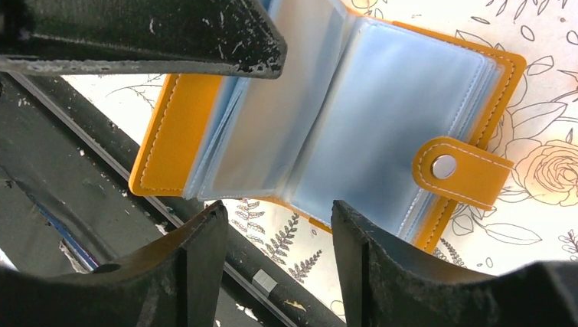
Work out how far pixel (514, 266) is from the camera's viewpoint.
I'd say 142 millimeters.
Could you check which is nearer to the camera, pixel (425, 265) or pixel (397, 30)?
Pretty sure it's pixel (425, 265).
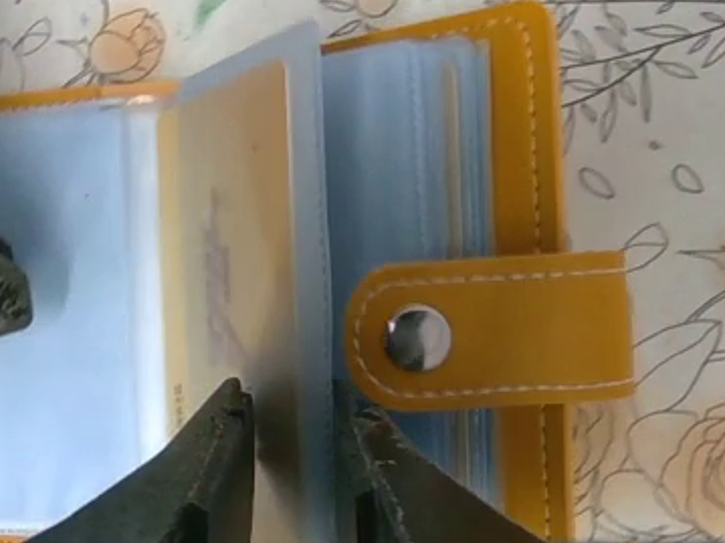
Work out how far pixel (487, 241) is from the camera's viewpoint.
I'd say 137 millimeters.
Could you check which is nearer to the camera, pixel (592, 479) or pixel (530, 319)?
Pretty sure it's pixel (530, 319).
